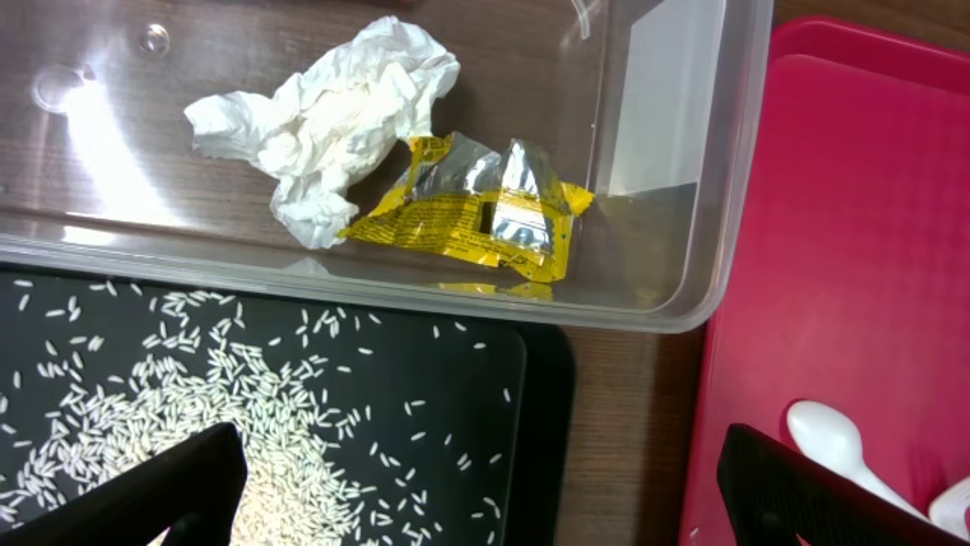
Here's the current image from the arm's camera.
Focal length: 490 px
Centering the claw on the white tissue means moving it 6.7 cm left and 3.6 cm up.
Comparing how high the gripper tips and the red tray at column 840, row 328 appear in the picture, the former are lower.
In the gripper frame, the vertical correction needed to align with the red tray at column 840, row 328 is 7.9 cm down.
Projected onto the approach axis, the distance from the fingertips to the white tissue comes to 12.6 cm.
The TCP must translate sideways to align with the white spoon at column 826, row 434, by 19.0 cm right.
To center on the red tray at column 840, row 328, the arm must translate right.
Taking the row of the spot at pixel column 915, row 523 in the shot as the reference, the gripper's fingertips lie above it.
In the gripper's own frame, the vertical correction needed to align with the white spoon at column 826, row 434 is 12.7 cm down.
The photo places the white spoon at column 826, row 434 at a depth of 27.1 cm.
